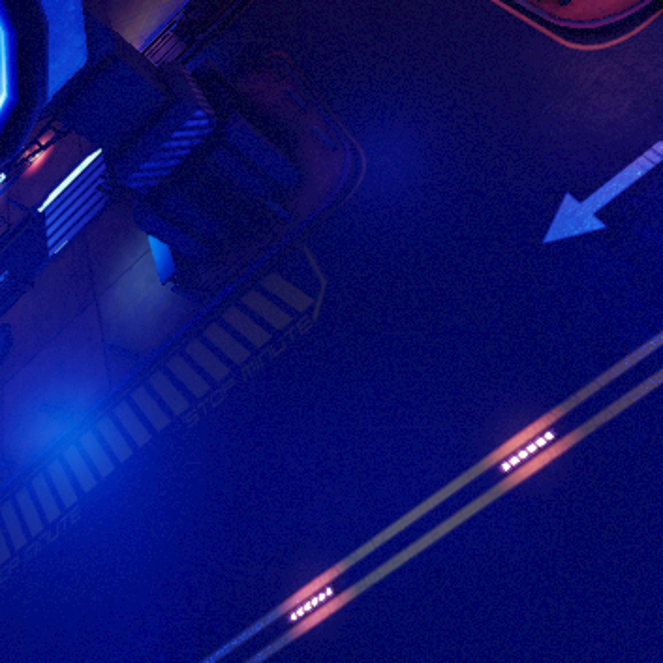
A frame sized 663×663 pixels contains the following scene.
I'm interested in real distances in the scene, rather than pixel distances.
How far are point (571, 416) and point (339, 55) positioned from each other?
12789 mm

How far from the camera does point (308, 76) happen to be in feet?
60.1

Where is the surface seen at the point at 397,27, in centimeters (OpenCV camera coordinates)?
(197, -911, 1678)

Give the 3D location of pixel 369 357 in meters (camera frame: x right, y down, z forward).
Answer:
(0.81, 0.48, 13.67)

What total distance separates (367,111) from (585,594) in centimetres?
1216

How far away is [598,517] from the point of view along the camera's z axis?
10.4 metres

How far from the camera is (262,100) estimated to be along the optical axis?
18933 mm

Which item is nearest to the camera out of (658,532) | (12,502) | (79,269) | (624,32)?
(658,532)

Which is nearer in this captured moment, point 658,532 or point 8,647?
point 658,532

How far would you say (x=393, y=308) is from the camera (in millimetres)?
13716

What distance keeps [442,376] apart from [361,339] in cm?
219

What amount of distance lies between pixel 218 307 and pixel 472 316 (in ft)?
24.5

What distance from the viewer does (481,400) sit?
11969 millimetres

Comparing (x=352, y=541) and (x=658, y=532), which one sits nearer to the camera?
(x=658, y=532)

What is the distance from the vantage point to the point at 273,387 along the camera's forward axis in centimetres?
1490

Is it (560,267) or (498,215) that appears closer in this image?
(560,267)

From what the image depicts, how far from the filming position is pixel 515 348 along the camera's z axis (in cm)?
1191

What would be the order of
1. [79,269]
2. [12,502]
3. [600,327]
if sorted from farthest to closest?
[79,269] → [12,502] → [600,327]

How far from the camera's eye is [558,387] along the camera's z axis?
11263 mm

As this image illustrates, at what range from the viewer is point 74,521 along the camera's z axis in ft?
56.6

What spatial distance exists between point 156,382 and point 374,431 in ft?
23.9

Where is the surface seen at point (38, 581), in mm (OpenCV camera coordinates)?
(-7932, 6538, 17228)

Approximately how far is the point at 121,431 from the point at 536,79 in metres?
14.4
